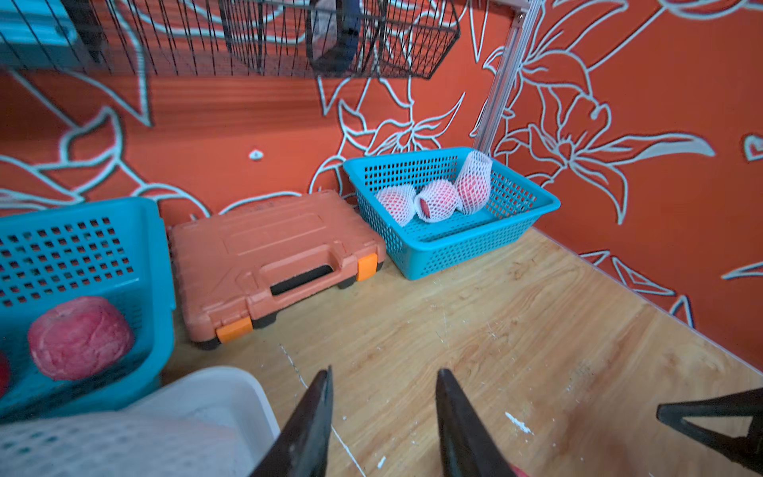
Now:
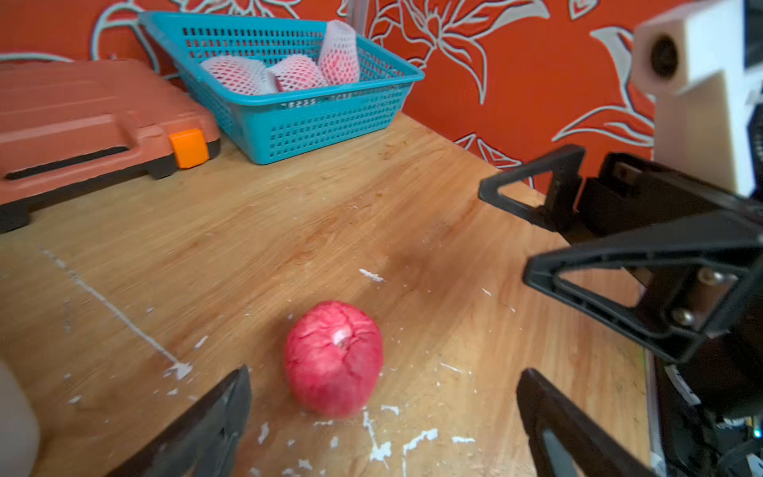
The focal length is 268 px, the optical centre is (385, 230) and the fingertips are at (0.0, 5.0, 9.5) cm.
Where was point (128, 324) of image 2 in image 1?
[332, 428]
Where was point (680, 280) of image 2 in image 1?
out of view
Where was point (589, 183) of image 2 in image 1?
out of view
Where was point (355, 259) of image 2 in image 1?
[499, 399]
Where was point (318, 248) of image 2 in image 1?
[464, 379]
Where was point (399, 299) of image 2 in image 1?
[550, 462]
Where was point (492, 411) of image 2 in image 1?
out of view
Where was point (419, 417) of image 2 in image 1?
out of view
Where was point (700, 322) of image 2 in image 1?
out of view
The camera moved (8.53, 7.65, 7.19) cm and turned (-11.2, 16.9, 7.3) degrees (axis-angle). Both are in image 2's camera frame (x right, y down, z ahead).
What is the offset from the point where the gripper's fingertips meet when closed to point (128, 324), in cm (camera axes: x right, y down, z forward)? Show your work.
Same point in image 1: (332, 428)
Lens distortion: small
With the camera's turn undone = (332, 428) rotated by (11.2, -16.9, -7.3) degrees = (277, 379)
Shift in x = 277 - 128 = 149 px
Pixels from centre = 277 - 385 = -108 px
Depth = (focal length * move right - pixels from centre * move ahead) / shift = (268 * 8.53 - (-108) * 7.19) / 149 = (2286.04 - (-776.52)) / 149 = 3062.56 / 149 = 20.6 cm
Right of the camera ≈ -19.9 cm
Down from the camera ≈ 6.8 cm
From the fingertips = (right, down, depth) - fingertips = (-19.9, 6.8, 20.6) - (0.0, 5.0, 9.5) = (-19.9, 1.8, 11.1) cm
Between the fingers? no
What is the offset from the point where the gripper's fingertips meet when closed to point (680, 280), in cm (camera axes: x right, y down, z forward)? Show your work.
Same point in image 1: out of view, so can't triangulate
Depth ≈ 12.2 cm
Right of the camera = (x - centre x) * depth / focal length = (680 - 385) * 12.2 / 268 = 13.4 cm
Down from the camera = (y - centre y) * depth / focal length = (280 - 230) * 12.2 / 268 = 2.3 cm
From the fingertips = (right, down, depth) - fingertips = (13.4, 2.3, 12.2) - (0.0, 5.0, 9.5) = (13.4, -2.7, 2.7) cm
Between the fingers? no
